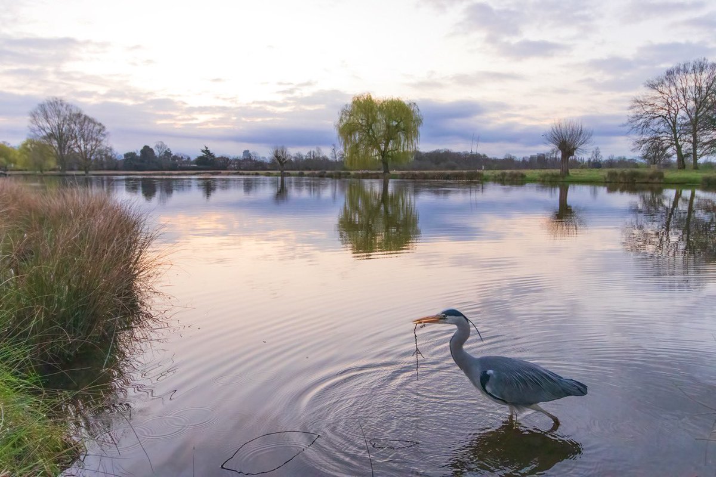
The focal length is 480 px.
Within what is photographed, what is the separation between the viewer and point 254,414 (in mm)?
4418

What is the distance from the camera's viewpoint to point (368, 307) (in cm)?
745

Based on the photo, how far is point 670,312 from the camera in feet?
22.7

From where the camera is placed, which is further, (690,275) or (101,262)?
(690,275)

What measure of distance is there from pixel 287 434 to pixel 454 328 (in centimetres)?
324

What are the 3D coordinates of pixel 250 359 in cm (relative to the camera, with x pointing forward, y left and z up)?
(561, 124, -141)

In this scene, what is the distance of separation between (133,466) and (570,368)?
436 centimetres

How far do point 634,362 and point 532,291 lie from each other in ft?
9.34

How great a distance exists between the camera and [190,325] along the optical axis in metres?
6.77

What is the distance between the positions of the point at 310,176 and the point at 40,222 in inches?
2385

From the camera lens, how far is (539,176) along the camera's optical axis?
160ft

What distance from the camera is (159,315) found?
23.8 feet

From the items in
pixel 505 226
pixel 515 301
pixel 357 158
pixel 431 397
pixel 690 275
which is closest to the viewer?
pixel 431 397

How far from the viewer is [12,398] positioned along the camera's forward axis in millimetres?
3305

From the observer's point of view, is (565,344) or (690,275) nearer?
(565,344)

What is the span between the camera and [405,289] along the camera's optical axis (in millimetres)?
8391

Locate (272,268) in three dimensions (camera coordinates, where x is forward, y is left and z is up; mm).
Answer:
(10016, 1760, -624)

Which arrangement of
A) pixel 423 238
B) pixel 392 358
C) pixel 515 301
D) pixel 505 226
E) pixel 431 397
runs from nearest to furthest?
pixel 431 397 → pixel 392 358 → pixel 515 301 → pixel 423 238 → pixel 505 226

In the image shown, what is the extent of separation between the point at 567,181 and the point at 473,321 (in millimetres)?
43067

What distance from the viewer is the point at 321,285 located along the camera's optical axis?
8.71 meters

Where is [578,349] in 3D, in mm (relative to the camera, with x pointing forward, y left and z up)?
(5789, -2638, -1324)

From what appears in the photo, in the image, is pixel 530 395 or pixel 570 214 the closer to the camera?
pixel 530 395

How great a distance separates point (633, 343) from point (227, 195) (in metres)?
28.5
